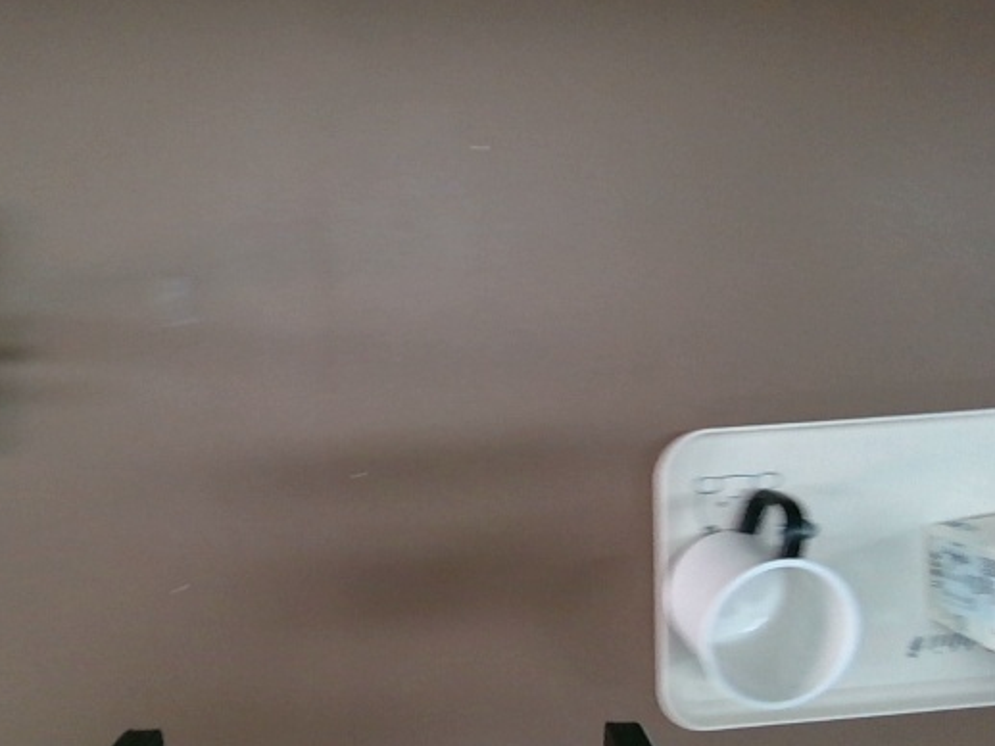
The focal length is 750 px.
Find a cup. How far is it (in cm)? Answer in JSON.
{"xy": [769, 621], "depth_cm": 53.2}
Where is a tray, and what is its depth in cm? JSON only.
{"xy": [873, 481], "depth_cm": 51.5}
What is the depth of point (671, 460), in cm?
50.6
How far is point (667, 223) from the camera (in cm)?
48.2
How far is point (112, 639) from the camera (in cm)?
51.4
